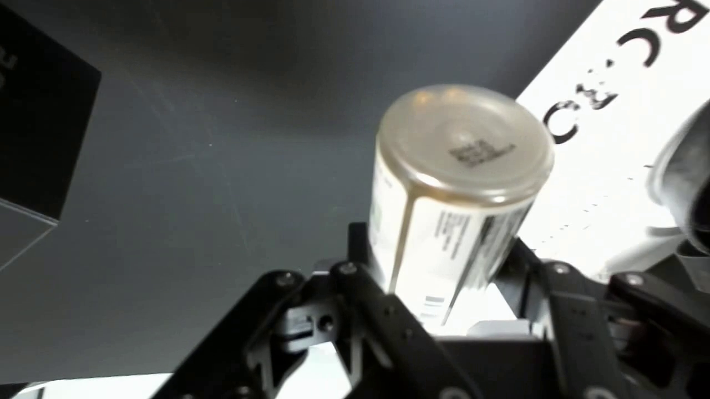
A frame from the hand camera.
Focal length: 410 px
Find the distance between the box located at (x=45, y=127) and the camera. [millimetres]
Somewhere near 162 mm.
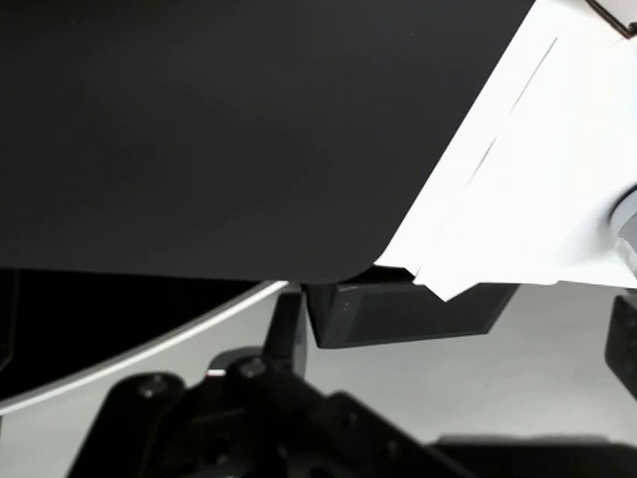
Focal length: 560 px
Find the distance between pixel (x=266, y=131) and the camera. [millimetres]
Somewhere near 417 mm.
